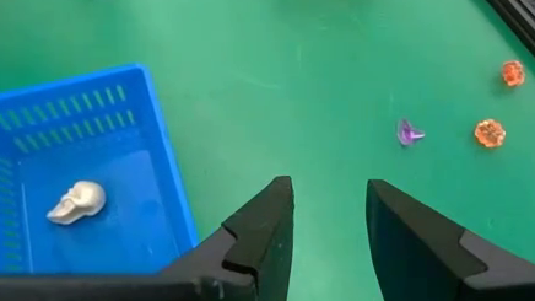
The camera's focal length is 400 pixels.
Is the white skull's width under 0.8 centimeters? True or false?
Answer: false
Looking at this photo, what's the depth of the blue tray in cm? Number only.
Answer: 27
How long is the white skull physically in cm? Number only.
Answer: 3
